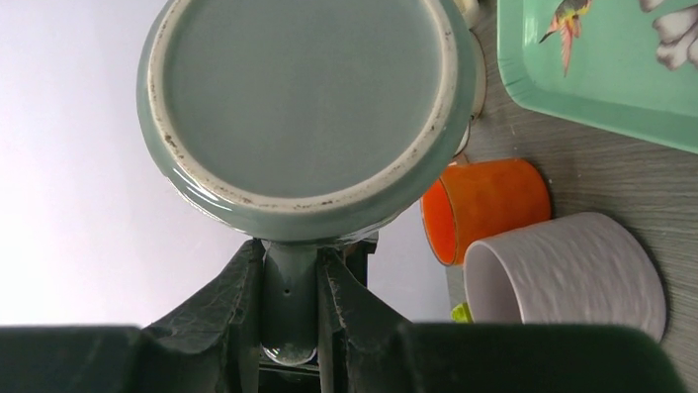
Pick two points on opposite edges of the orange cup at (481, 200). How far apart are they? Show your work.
Real span ≈ 11.2 cm
Edges: (425, 229), (539, 172)
Span in pixels = √((539 − 425)² + (229 − 172)²) = 127 px
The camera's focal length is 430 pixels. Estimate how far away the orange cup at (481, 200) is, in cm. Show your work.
Depth = focal length × real span / span in pixels = 430 × 11.2 / 127 = 37.9 cm
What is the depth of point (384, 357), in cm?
4.2
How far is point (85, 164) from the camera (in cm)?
70.1
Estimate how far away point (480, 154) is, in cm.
46.3
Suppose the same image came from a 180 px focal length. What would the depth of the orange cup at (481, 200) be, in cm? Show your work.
Depth = focal length × real span / span in pixels = 180 × 11.2 / 127 = 15.9 cm
